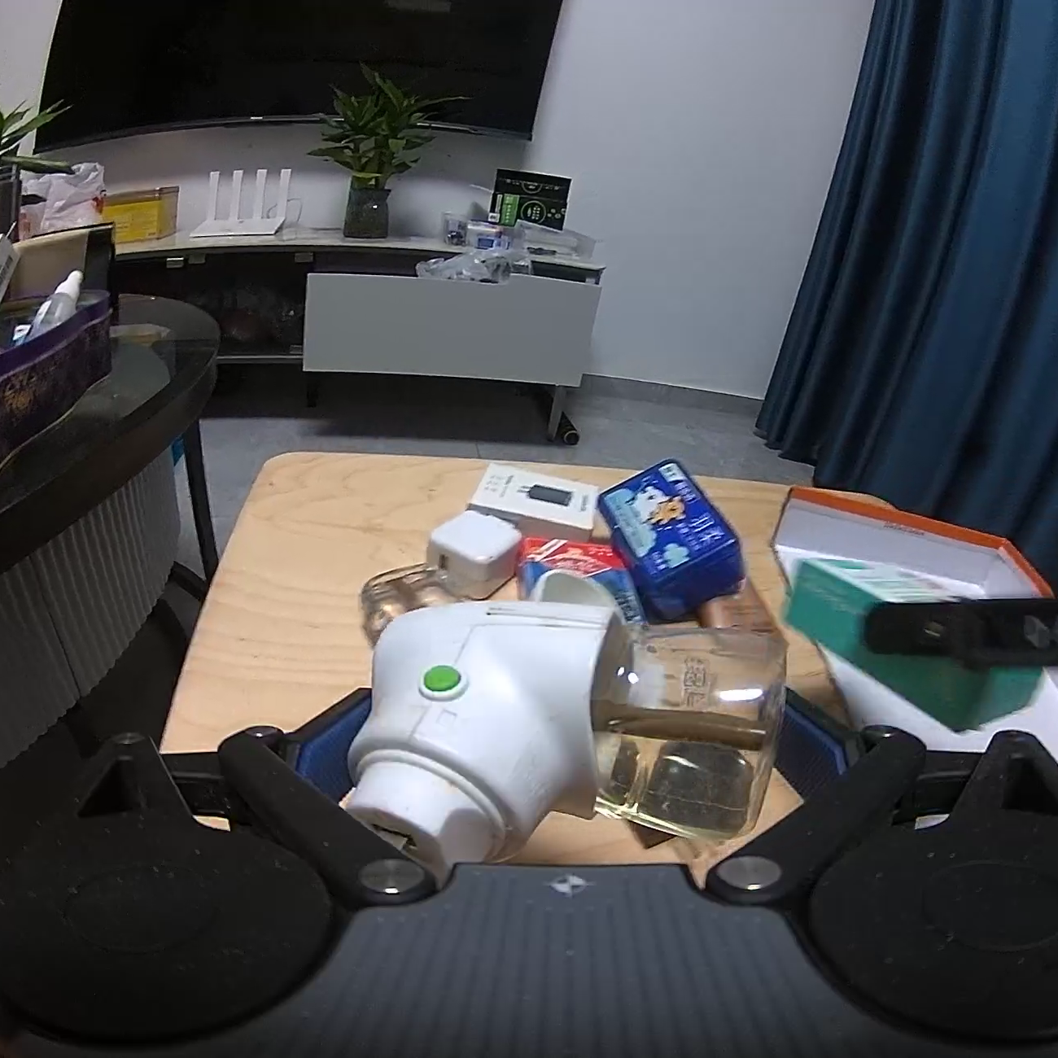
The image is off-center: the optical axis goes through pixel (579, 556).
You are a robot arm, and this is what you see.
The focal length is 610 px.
Question: Taking the camera as the origin, where is the white plug-in vaporizer? Express it as x, y, z in m along x right, y down, z forward.
Answer: (-0.017, 0.030, 0.112)

Question: From the gripper camera's point of view, where exactly is the white adapter? Please answer with x, y, z in m using the axes x right, y down, z forward.
Answer: (-0.056, -0.004, 0.319)

